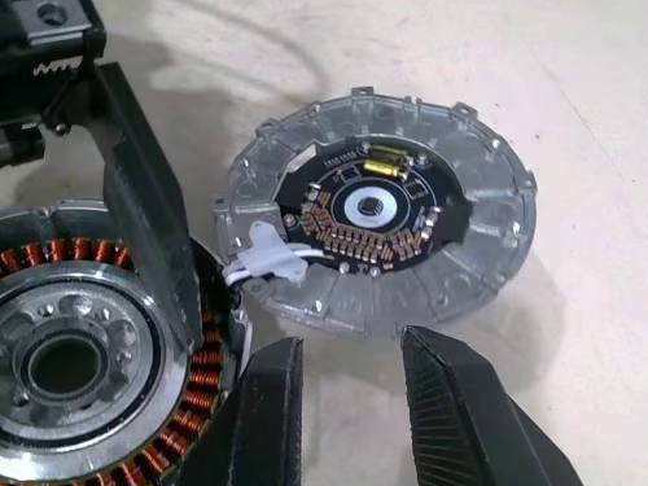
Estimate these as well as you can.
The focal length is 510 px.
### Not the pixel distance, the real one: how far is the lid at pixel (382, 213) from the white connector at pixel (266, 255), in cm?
3.7

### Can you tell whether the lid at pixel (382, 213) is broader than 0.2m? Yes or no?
No.

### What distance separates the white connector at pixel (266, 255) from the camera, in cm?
14.0

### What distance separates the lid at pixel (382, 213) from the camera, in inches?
5.9

